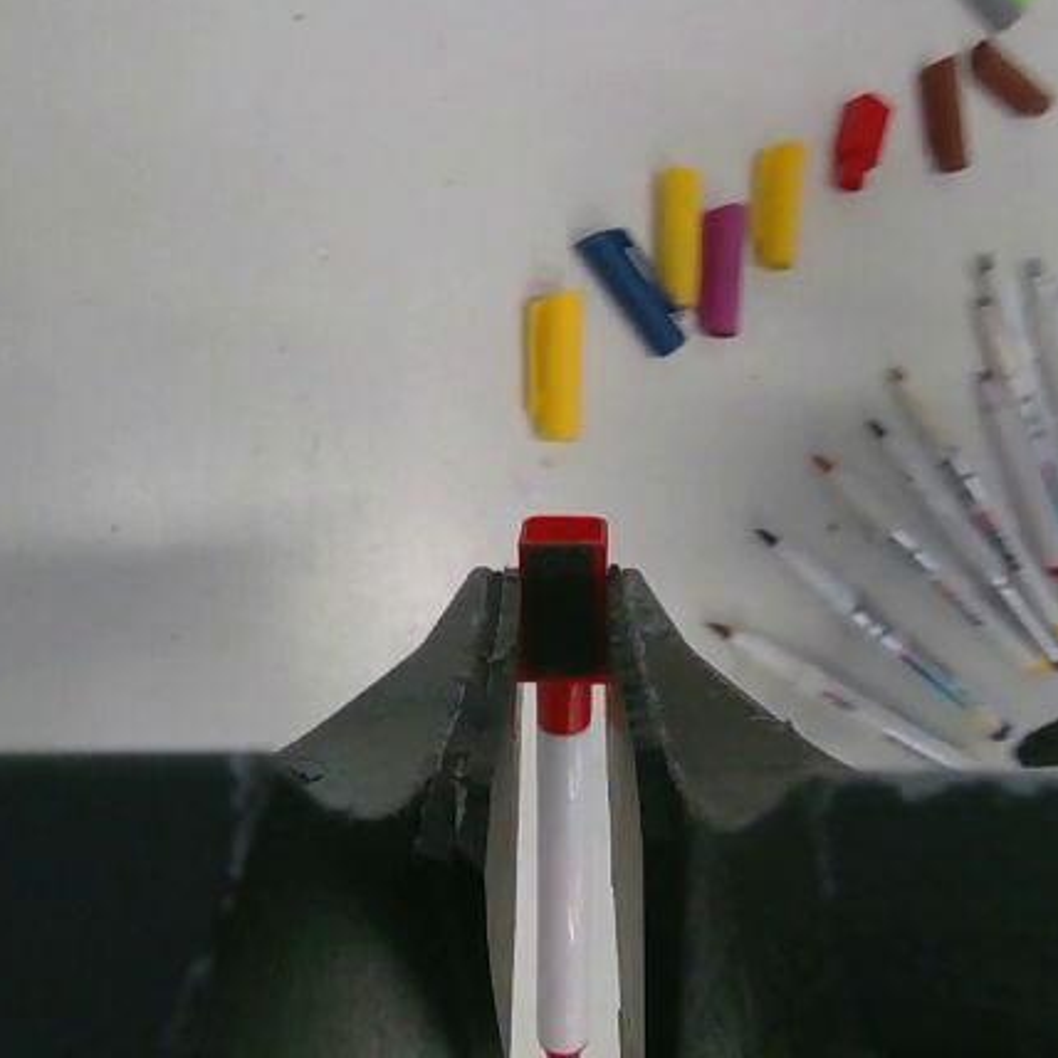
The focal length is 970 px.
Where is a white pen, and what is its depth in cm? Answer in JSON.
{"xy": [755, 648], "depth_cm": 29.8}
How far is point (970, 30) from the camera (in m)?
0.380
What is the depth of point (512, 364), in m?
0.269
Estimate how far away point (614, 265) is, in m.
0.277
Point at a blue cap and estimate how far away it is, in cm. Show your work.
Location: (619, 260)
Opposite edges: (596, 233), (679, 345)
Apparent size = √((679 − 596)² + (345 − 233)²) = 139 px
Real size ≈ 4.0 cm
Depth = focal length × real size ÷ apparent size = 970 × 4.0 ÷ 139 = 27.9 cm
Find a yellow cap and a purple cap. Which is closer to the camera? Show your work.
Yellow cap: pixel (557, 315), depth ≈ 26.6 cm
Purple cap: pixel (723, 223), depth ≈ 29.7 cm
Comparison: 26.6 < 29.7
Answer: yellow cap
